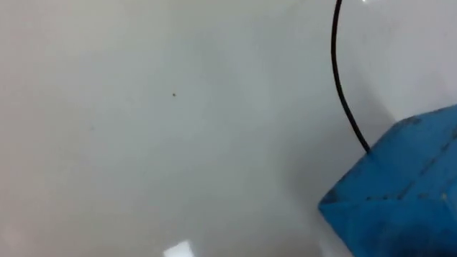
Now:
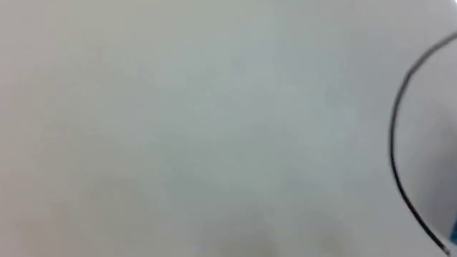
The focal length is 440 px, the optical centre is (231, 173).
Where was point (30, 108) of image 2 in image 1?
out of view
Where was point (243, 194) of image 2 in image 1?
[130, 69]
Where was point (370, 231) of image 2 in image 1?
[293, 138]
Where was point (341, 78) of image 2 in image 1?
out of view
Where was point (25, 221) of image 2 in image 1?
out of view
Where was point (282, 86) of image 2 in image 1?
out of view
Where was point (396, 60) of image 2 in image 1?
out of view
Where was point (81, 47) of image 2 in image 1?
out of view
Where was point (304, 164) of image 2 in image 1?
[219, 39]
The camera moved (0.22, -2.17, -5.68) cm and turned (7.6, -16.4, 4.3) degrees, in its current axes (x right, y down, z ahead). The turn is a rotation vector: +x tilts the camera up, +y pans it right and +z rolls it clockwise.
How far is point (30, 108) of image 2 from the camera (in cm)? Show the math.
In image 1: out of view, so can't triangulate
Depth: about 19.4 cm
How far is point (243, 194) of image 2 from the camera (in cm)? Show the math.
In image 1: (130, 69)
Lens distortion: small
Corrected for the turn = (130, 69) rotated by (-7.6, 16.4, -4.3) degrees = (254, 134)
Disparity in y = 134 - 194 = -60 px
Pixels from centre = 134 - 173 = -39 px
Depth = (focal length * move down - pixels from centre * move ahead) / disparity = (440 * (-2.17) - (-39) * (-5.68)) / (-60) = (-954.8 - 221.52) / (-60) = -1176.32 / (-60) = 19.6 cm
